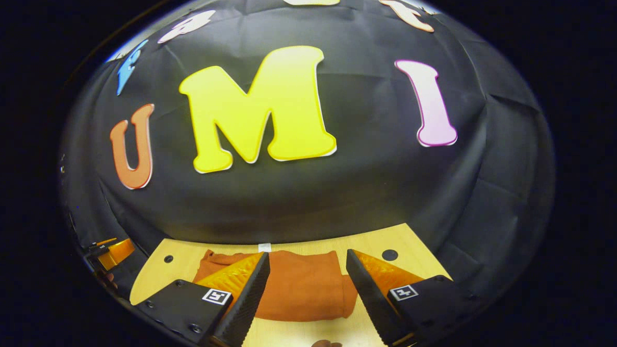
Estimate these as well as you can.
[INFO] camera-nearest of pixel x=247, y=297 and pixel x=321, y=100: Pixel x=247, y=297
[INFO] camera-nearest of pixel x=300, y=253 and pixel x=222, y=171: Pixel x=222, y=171
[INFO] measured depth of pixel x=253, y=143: 364 mm
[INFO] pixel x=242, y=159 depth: 377 mm
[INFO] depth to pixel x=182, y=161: 352 mm
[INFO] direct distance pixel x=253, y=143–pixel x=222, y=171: 117 mm
